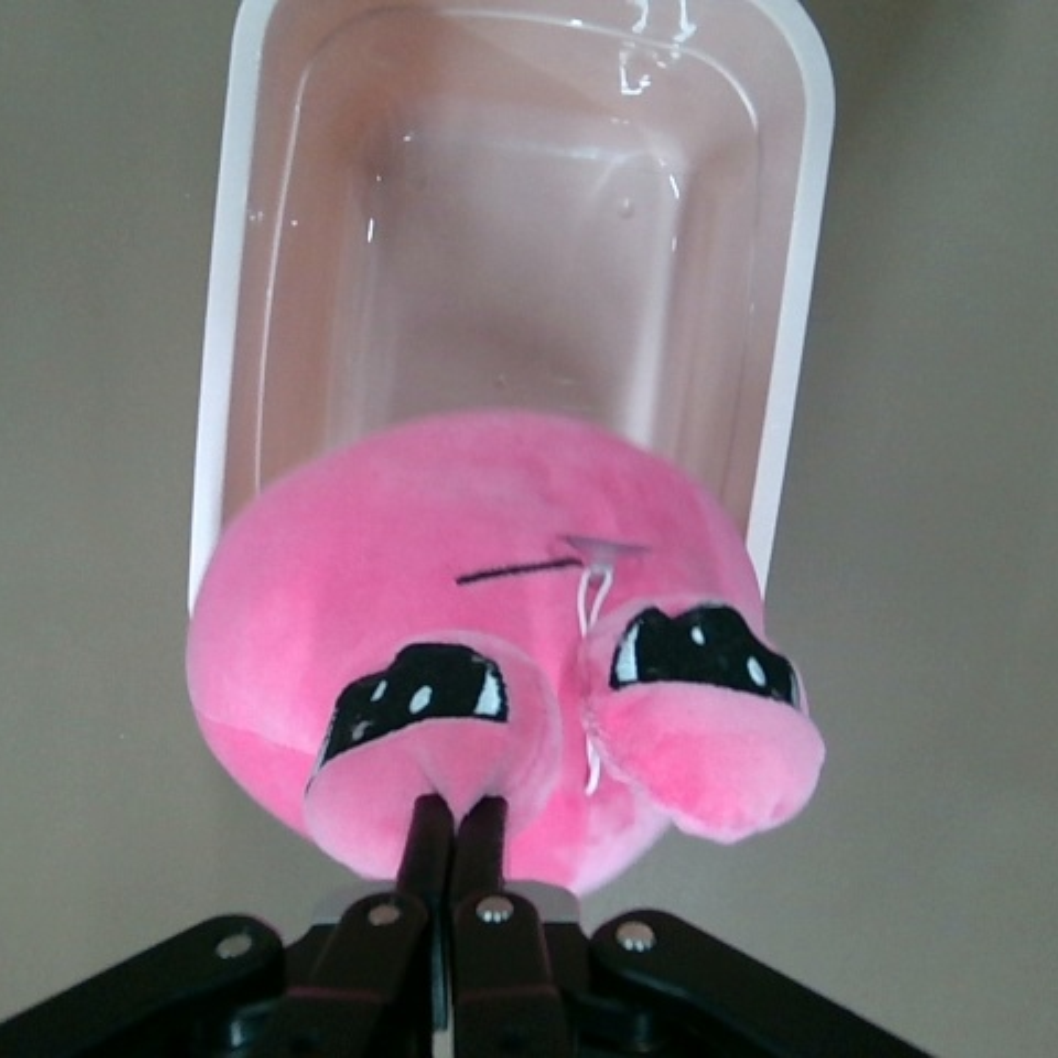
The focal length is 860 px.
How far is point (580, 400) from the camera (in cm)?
48.3
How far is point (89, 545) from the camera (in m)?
0.484
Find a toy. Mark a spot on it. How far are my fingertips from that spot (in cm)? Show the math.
Where the fingertips would meet: at (460, 843), depth ≈ 16.4 cm
Toy: at (470, 607), depth ≈ 20.6 cm
Ahead = object depth − fingertip depth = 20.6 − 16.4 = 4.2 cm
Right of the fingertips ≈ 0.0 cm
Down from the fingertips ≈ -4.2 cm
Distance = √(ahead² + right² + down²) = √(4.2² + 0.0² + (-4.2)²) = 5.9 cm
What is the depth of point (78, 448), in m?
0.477
